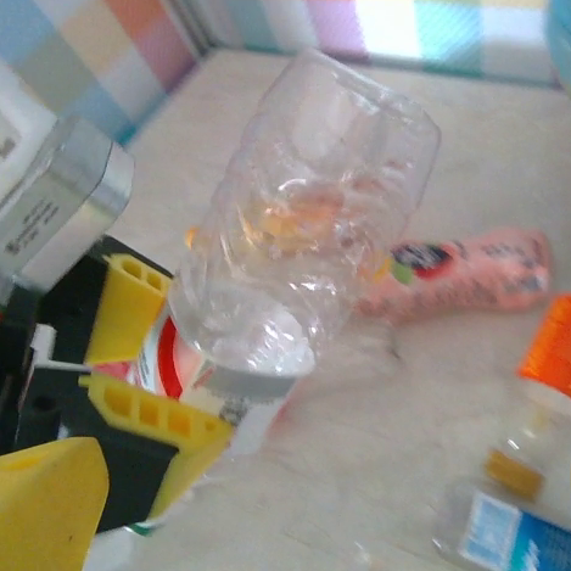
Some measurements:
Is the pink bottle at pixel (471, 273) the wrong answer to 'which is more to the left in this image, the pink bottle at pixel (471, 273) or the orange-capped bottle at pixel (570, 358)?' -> no
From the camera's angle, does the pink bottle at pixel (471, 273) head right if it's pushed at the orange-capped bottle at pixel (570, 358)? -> yes
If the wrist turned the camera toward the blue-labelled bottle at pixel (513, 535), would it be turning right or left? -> right
